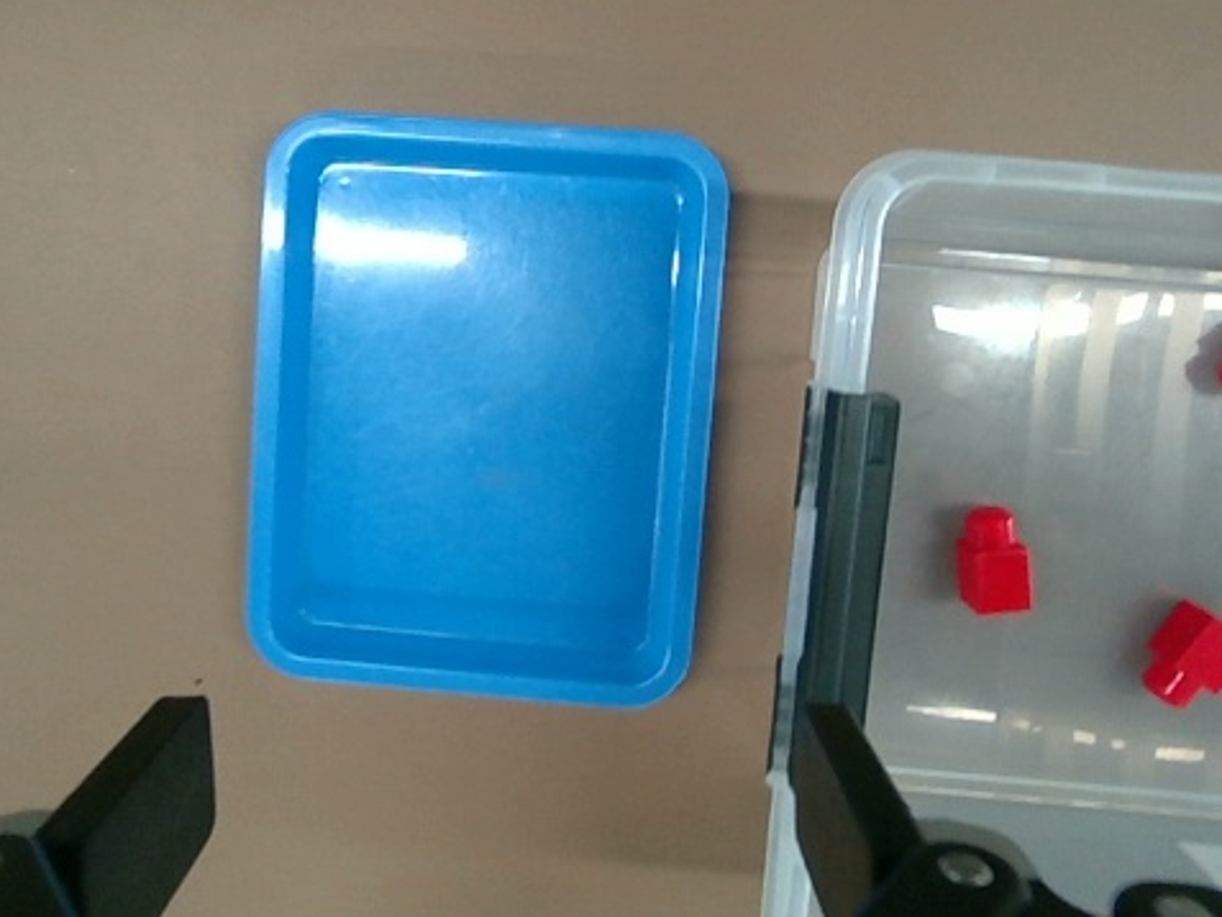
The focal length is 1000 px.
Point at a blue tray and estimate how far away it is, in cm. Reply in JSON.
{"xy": [488, 311], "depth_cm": 59.7}
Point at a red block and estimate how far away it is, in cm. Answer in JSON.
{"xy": [1200, 649], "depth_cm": 56.4}
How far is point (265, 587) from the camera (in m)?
0.60
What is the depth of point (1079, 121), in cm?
57.2
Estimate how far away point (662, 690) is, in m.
0.59
